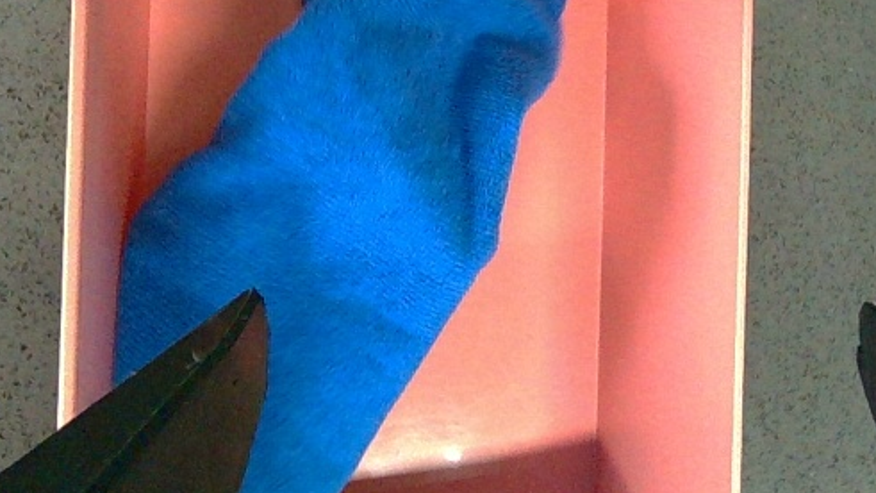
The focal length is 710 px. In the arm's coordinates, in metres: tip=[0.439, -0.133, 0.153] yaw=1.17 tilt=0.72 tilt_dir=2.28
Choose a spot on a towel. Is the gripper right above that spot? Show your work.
Towel: at (370, 202)
Spot straight below the gripper: (345, 261)
Gap right in the image ≈ 0.007 m
Gap up in the image ≈ 0.022 m
Image right, in the arm's axes = (cos(yaw), sin(yaw)) = (cos(1.17), sin(1.17)) = (0.390, 0.921)
Image up, in the arm's axes = (-sin(yaw), cos(yaw)) = (-0.921, 0.390)
Move = gap right · image right + gap up · image up = 0.007 · (0.390, 0.921) + 0.022 · (-0.921, 0.390) = (-0.018, 0.015) m
New position = tip + move = (0.439, -0.133) + (-0.018, 0.015) = (0.421, -0.118) m
Length of the move = √((-0.018)² + 0.015²) = 0.023 m
Lined up (within 0.02 m)? 0.023 ≥ 0.02, so no
